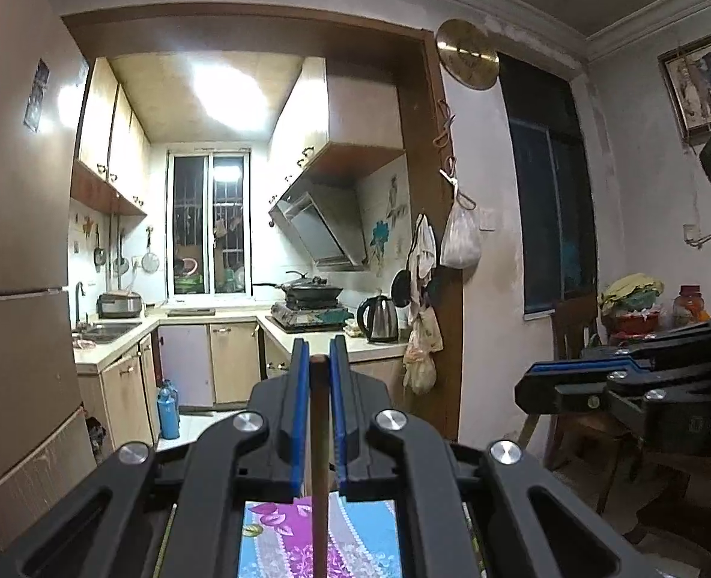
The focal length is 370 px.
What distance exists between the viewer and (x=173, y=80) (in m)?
1.809

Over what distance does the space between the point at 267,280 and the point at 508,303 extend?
2296 millimetres

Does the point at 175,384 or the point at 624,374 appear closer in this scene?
the point at 624,374

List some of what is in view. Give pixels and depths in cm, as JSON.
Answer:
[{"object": "flowery tabletop", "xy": [367, 542], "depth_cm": 46.3}]

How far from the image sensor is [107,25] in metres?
0.859

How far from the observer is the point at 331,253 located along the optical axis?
235.5 cm

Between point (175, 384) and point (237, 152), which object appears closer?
point (175, 384)

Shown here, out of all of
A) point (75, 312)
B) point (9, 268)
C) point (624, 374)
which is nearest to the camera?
point (624, 374)

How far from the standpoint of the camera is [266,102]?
232.6 centimetres

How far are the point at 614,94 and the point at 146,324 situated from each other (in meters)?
3.415

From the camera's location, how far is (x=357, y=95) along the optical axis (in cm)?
147.9

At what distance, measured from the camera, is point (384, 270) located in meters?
1.931

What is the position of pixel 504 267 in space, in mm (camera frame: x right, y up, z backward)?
(612, 79, -1429)

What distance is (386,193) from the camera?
6.061 ft

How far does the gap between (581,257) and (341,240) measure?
1.406 metres

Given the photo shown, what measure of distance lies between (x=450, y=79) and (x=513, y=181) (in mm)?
507

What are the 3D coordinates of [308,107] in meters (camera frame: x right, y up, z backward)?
(-0.225, 0.924, -1.717)

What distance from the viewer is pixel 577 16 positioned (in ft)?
4.711
